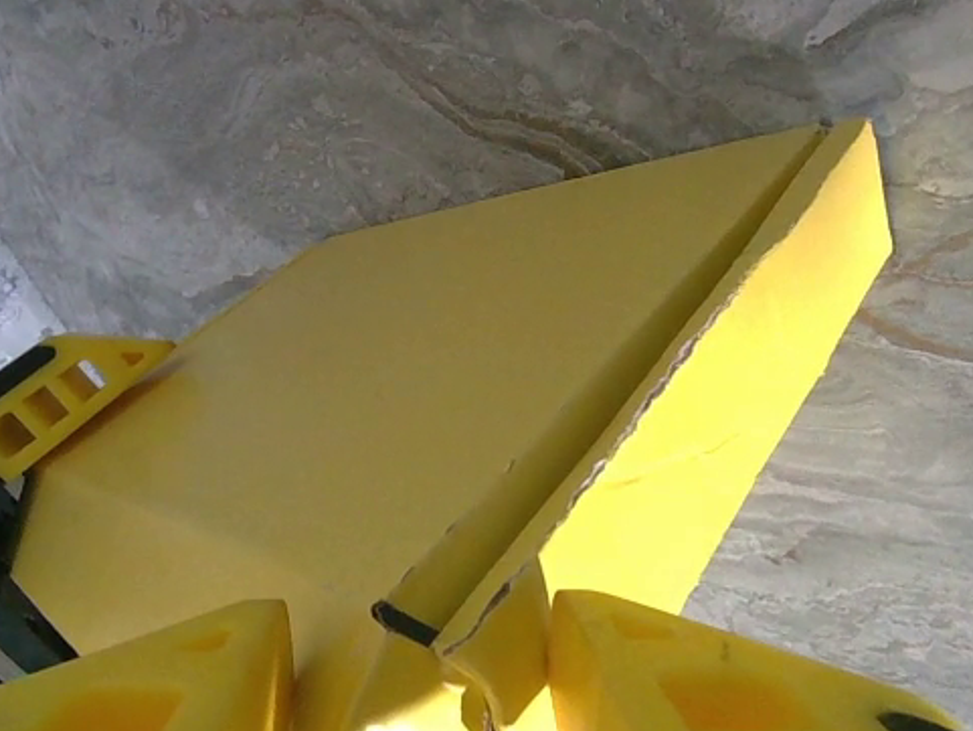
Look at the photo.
Prompt: Report fingertip-to-box at (431, 373) range. Use cm. No need to be exact.
Response: 6cm

